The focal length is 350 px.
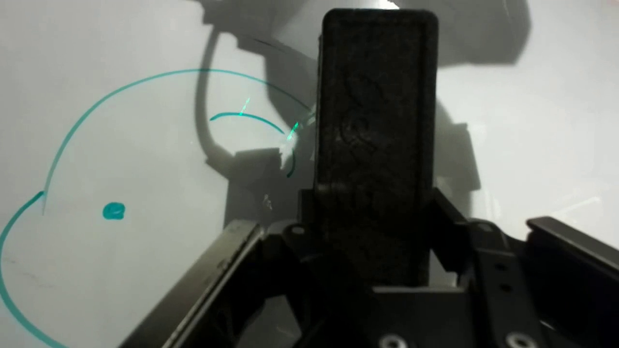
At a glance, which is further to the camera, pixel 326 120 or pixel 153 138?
pixel 153 138

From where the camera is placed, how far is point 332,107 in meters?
0.150

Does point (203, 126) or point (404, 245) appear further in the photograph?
point (203, 126)

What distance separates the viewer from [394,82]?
0.489 ft

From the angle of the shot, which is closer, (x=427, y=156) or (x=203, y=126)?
(x=427, y=156)

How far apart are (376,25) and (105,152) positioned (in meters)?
0.145

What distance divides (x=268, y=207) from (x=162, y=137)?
0.224 feet

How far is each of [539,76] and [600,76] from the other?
0.285ft

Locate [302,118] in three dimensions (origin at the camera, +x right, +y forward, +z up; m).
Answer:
(-0.004, 0.223, 0.035)

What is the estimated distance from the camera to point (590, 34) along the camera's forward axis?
0.392 meters

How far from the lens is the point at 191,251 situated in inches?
6.77

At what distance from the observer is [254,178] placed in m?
0.197

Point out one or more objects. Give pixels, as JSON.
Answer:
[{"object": "green-marked whiteboard", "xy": [532, 116]}]

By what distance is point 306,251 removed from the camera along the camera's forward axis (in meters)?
0.105

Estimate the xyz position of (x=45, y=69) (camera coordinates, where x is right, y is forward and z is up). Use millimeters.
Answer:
(-142, 192, 56)

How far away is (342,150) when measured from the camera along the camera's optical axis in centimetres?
14.9

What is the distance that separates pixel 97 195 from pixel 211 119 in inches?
2.78

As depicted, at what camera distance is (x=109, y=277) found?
15.8 cm
